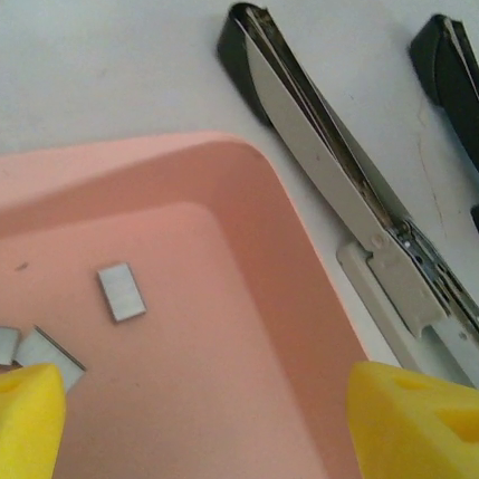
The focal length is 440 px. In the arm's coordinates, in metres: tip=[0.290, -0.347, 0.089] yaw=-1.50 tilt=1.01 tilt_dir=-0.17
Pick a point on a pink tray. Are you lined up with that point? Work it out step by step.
Pink tray: pixel (287, 245)
Where the gripper would land if it went straight down: (136, 416)
Error right in the image ≈ 0.046 m
Error up in the image ≈ 0.057 m
Image right, in the arm's axes = (cos(yaw), sin(yaw)) = (cos(-1.50), sin(-1.50)) = (0.071, -0.997)
Image up, in the arm's axes = (-sin(yaw), cos(yaw)) = (0.997, 0.071)
Move = error right × image right + error up × image up = 0.046 × (0.071, -0.997) + 0.057 × (0.997, 0.071) = (0.060, -0.042) m
Target = tip + move = (0.290, -0.347) + (0.060, -0.042) = (0.350, -0.389) m
Distance to move = √(0.060² + (-0.042)²) = 0.073 m
Lined up (within 0.02 m)? 0.073 ≥ 0.02, so no
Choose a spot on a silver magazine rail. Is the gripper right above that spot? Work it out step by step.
Silver magazine rail: pixel (478, 318)
Where the gripper would land if it went straight down: (136, 416)
Error right in the image ≈ 0.136 m
Error up in the image ≈ 0.037 m
Image right, in the arm's axes = (cos(yaw), sin(yaw)) = (cos(-1.50), sin(-1.50)) = (0.071, -0.997)
Image up, in the arm's axes = (-sin(yaw), cos(yaw)) = (0.997, 0.071)
Move = error right × image right + error up × image up = 0.136 × (0.071, -0.997) + 0.037 × (0.997, 0.071) = (0.047, -0.133) m
Target = tip + move = (0.290, -0.347) + (0.047, -0.133) = (0.337, -0.480) m
Distance to move = √(0.047² + (-0.133)²) = 0.141 m
Lined up (within 0.02 m)? 0.141 ≥ 0.02, so no
